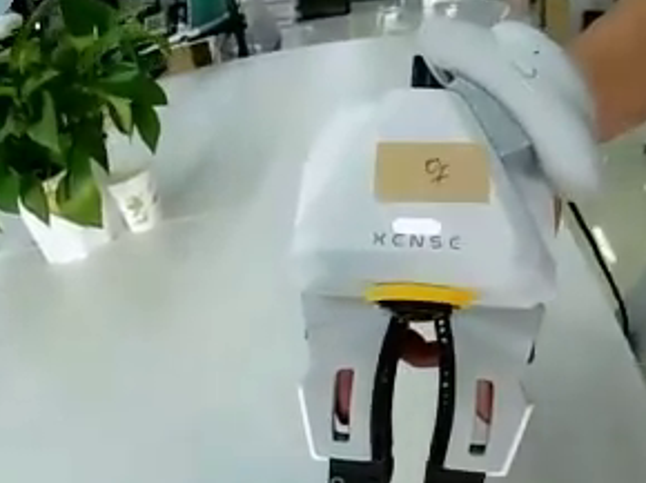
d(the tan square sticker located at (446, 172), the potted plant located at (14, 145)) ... 0.54 metres
